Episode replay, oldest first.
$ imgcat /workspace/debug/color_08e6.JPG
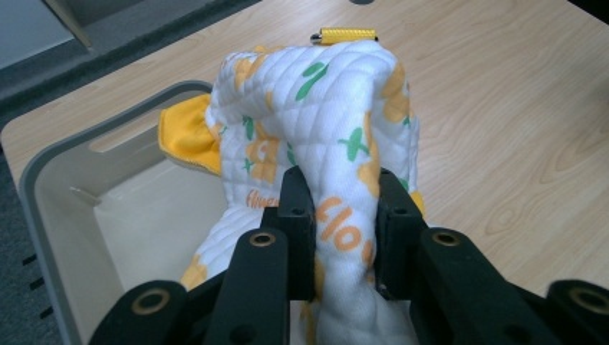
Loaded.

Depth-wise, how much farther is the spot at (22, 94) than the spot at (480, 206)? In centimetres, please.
~82.3 cm
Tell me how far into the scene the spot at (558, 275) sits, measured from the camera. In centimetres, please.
~31.5 cm
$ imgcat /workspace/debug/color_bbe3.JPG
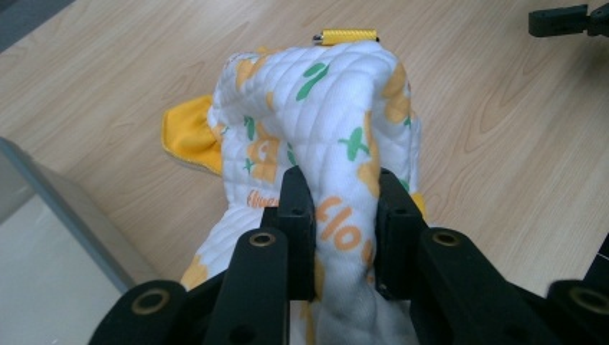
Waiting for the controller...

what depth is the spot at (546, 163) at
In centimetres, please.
~29.2 cm
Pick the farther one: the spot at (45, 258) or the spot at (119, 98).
The spot at (119, 98)
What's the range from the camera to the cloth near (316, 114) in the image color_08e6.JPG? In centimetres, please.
~8.9 cm
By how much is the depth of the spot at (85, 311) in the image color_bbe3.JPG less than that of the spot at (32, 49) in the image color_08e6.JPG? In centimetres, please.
90.2 cm
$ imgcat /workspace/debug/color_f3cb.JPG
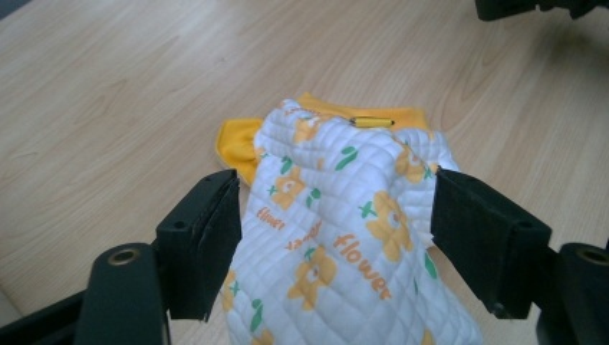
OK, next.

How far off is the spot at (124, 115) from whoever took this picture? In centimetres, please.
~28.1 cm
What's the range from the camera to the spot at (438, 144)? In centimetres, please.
~22.7 cm
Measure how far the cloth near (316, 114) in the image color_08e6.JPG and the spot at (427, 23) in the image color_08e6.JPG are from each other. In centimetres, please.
~47.1 cm
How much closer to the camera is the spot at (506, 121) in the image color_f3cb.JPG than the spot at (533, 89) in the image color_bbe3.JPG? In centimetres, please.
5.5 cm
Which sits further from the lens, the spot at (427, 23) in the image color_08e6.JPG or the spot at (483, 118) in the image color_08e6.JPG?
The spot at (427, 23) in the image color_08e6.JPG
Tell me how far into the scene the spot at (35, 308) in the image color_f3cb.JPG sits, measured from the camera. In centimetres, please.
~21.3 cm
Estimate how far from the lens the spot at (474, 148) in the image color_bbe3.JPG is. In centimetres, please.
~29.9 cm
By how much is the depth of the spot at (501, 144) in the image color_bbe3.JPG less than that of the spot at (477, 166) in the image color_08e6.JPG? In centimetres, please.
7.0 cm
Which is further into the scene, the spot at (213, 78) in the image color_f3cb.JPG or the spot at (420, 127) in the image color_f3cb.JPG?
The spot at (213, 78) in the image color_f3cb.JPG
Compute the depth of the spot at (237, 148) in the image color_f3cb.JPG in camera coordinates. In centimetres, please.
~25.2 cm
